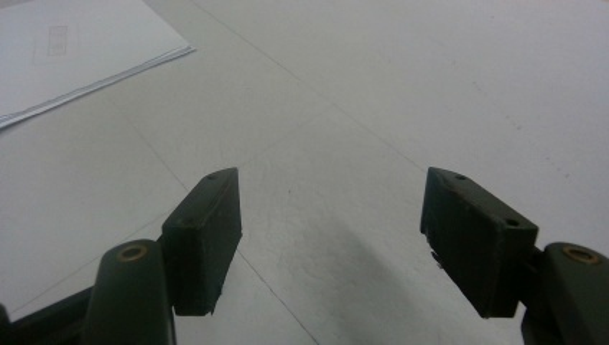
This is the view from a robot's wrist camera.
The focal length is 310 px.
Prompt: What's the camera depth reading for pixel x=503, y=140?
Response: 173 millimeters

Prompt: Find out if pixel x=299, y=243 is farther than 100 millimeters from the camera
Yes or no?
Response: yes

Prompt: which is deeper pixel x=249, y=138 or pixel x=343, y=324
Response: pixel x=249, y=138

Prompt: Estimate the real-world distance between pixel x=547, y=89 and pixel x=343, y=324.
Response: 202 millimeters

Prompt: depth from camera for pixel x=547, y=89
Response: 202 millimeters

